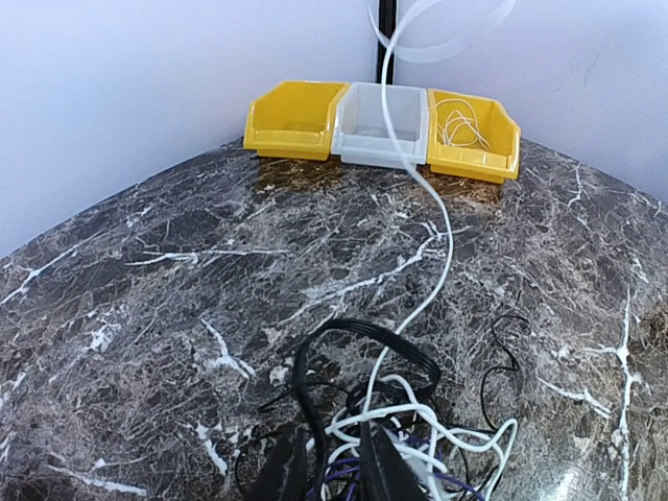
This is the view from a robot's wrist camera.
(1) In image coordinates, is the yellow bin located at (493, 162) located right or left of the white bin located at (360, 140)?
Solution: Right
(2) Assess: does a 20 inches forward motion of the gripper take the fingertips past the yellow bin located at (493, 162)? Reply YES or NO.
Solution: YES
